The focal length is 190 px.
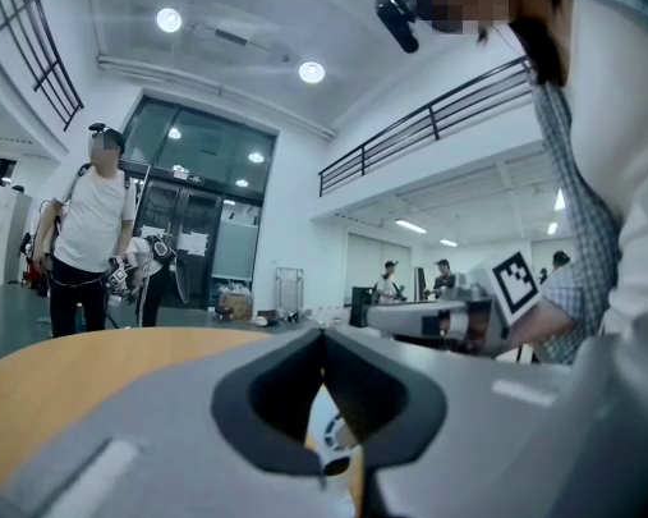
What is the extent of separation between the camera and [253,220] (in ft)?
11.005

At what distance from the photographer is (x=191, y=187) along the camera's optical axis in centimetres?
273.8

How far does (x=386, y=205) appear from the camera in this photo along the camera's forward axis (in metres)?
3.136

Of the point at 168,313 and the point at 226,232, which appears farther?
the point at 226,232

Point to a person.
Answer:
[90,244]

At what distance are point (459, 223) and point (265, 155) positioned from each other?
4.162m

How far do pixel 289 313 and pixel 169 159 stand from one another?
11.289ft

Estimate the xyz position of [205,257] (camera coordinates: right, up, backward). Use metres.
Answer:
(-1.976, -0.013, -2.895)

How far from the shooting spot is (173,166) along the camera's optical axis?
252.2cm

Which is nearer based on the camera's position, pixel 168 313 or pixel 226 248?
pixel 168 313

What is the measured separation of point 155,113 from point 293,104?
2752 millimetres

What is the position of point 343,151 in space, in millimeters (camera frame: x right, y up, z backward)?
(404, 2104, -3454)

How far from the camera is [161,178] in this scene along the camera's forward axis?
2426 mm

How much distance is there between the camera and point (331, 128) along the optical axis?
12.443ft

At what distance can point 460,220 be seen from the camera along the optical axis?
10.788ft

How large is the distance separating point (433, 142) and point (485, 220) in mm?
2234

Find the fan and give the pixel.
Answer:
(338, 432)

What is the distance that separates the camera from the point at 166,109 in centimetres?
230.9
